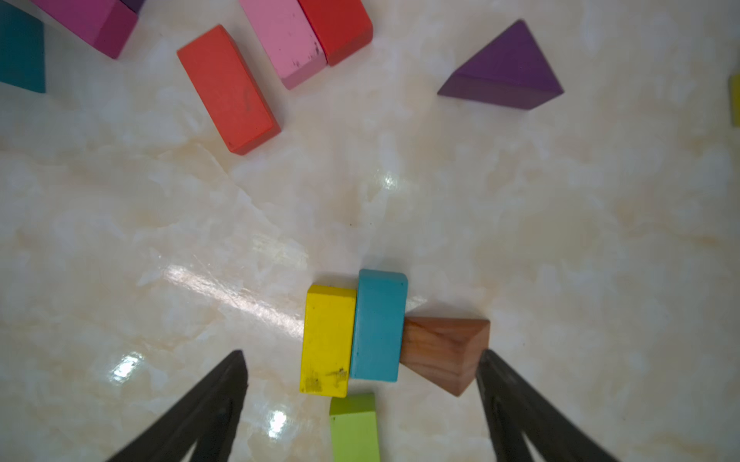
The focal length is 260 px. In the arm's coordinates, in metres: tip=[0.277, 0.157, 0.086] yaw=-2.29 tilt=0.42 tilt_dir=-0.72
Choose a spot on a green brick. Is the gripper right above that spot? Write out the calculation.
Green brick: pixel (354, 428)
Where the gripper would land: (363, 305)
Offset right in the image ≈ -0.004 m
Offset up in the image ≈ -0.076 m
Image right, in the arm's axes = (cos(yaw), sin(yaw)) = (cos(-2.29), sin(-2.29)) = (-0.659, -0.752)
Image up, in the arm's axes = (-sin(yaw), cos(yaw)) = (0.752, -0.659)
Move = offset right × image right + offset up × image up = -0.004 × (-0.659, -0.752) + (-0.076) × (0.752, -0.659) = (-0.055, 0.053) m
Goal = tip + move = (0.277, 0.157) + (-0.055, 0.053) = (0.222, 0.210) m
Length of the move = √((-0.055)² + 0.053²) = 0.076 m
Lined up (within 0.02 m)? 0.076 ≥ 0.02, so no
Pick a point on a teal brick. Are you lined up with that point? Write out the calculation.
Teal brick: pixel (378, 324)
Where the gripper would land: (363, 305)
Offset right in the image ≈ 0.011 m
Offset up in the image ≈ -0.012 m
Image right, in the arm's axes = (cos(yaw), sin(yaw)) = (cos(-2.29), sin(-2.29)) = (-0.659, -0.752)
Image up, in the arm's axes = (-sin(yaw), cos(yaw)) = (0.752, -0.659)
Move = offset right × image right + offset up × image up = 0.011 × (-0.659, -0.752) + (-0.012) × (0.752, -0.659) = (-0.016, 0.000) m
Goal = tip + move = (0.277, 0.157) + (-0.016, 0.000) = (0.261, 0.157) m
Length of the move = √((-0.016)² + 0.000²) = 0.016 m
Lined up (within 0.02 m)? 0.016 < 0.02, so yes
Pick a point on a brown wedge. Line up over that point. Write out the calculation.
Brown wedge: pixel (445, 351)
Where the gripper would land: (363, 305)
Offset right in the image ≈ 0.051 m
Offset up in the image ≈ -0.027 m
Image right, in the arm's axes = (cos(yaw), sin(yaw)) = (cos(-2.29), sin(-2.29)) = (-0.659, -0.752)
Image up, in the arm's axes = (-sin(yaw), cos(yaw)) = (0.752, -0.659)
Move = offset right × image right + offset up × image up = 0.051 × (-0.659, -0.752) + (-0.027) × (0.752, -0.659) = (-0.054, -0.021) m
Goal = tip + move = (0.277, 0.157) + (-0.054, -0.021) = (0.223, 0.136) m
Length of the move = √((-0.054)² + (-0.021)²) = 0.058 m
Lined up before the move (within 0.02 m)? 0.058 ≥ 0.02, so no
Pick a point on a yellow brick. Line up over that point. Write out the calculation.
Yellow brick: pixel (328, 340)
Where the gripper would land: (363, 305)
Offset right in the image ≈ -0.021 m
Offset up in the image ≈ -0.022 m
Image right, in the arm's axes = (cos(yaw), sin(yaw)) = (cos(-2.29), sin(-2.29)) = (-0.659, -0.752)
Image up, in the arm's axes = (-sin(yaw), cos(yaw)) = (0.752, -0.659)
Move = offset right × image right + offset up × image up = -0.021 × (-0.659, -0.752) + (-0.022) × (0.752, -0.659) = (-0.003, 0.030) m
Goal = tip + move = (0.277, 0.157) + (-0.003, 0.030) = (0.274, 0.187) m
Length of the move = √((-0.003)² + 0.030²) = 0.030 m
Lined up before the move (within 0.02 m)? 0.030 ≥ 0.02, so no
